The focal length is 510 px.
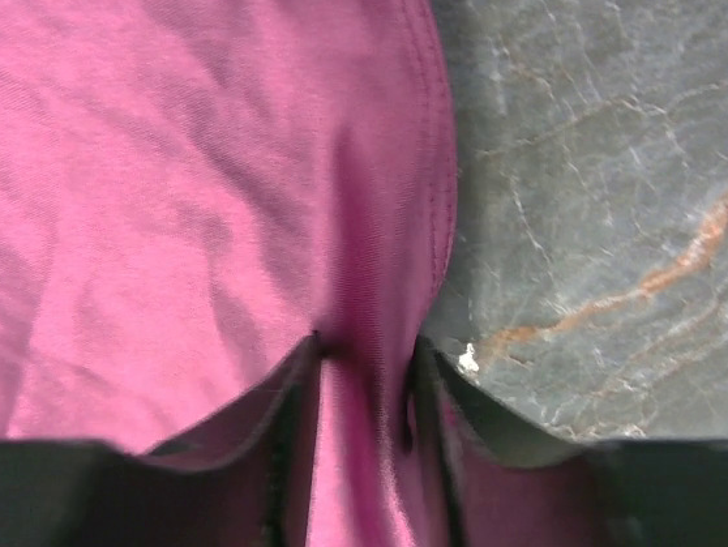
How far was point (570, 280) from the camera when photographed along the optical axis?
0.468 ft

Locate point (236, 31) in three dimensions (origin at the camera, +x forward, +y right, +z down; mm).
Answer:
(123, -31, -58)

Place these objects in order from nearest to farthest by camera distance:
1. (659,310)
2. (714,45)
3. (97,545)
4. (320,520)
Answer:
(97,545) → (714,45) → (659,310) → (320,520)

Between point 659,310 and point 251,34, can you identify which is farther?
point 659,310

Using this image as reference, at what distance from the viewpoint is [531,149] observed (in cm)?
13.1

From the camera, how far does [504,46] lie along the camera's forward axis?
0.404ft

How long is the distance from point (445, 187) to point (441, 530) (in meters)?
0.082

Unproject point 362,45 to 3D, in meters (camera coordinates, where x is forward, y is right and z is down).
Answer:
(0.122, 0.000, -0.055)

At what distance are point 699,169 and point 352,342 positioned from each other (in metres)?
0.103

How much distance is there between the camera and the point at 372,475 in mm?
155

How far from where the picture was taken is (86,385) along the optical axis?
0.162 metres

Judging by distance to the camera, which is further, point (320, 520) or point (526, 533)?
point (320, 520)

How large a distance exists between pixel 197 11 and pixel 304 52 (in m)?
0.027

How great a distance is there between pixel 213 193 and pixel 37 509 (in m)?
0.113

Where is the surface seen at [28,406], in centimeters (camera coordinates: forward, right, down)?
(16.6, -10.9, 4.3)

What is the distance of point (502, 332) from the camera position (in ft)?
0.490

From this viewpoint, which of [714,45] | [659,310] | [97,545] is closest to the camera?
[97,545]

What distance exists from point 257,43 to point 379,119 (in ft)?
0.113

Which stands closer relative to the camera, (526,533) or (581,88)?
(526,533)

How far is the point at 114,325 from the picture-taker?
0.153 m

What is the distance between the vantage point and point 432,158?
0.131m

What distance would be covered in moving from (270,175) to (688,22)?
10.8cm

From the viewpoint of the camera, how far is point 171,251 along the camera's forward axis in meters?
0.144
